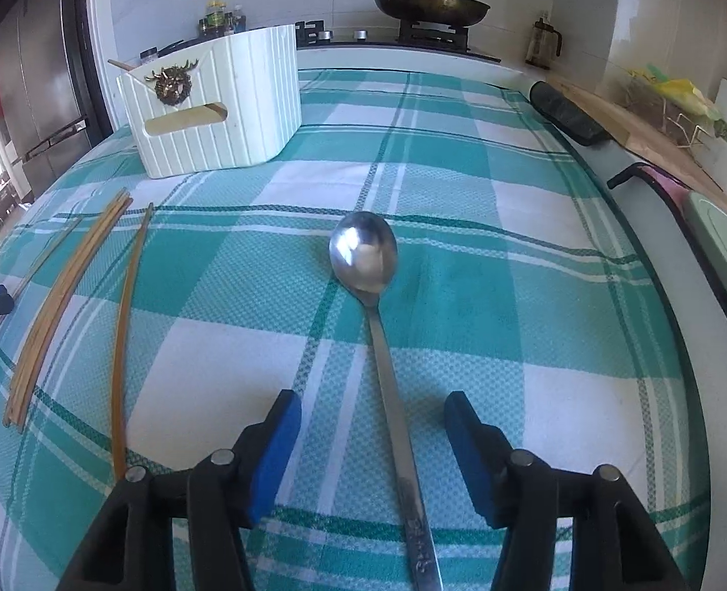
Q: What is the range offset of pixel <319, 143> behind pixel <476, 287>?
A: around 0.119 m
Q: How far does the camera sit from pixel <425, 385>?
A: around 0.126 m
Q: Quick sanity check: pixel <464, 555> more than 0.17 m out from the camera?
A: no
